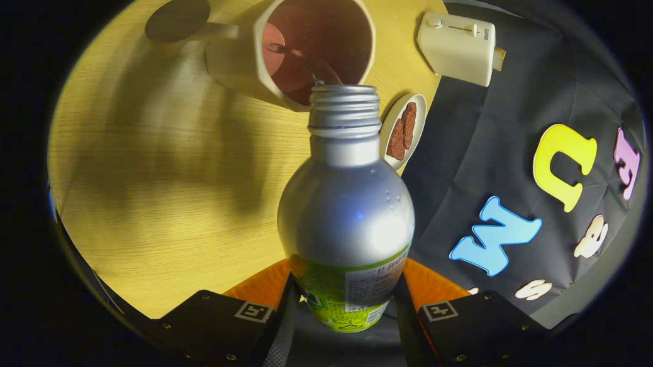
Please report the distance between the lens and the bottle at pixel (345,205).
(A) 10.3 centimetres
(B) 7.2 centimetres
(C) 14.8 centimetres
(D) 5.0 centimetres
B
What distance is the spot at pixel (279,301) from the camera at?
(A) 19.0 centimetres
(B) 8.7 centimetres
B
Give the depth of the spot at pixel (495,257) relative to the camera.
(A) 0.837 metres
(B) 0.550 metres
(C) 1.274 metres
B
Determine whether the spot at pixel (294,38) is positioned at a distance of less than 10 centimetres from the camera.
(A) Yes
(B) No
B
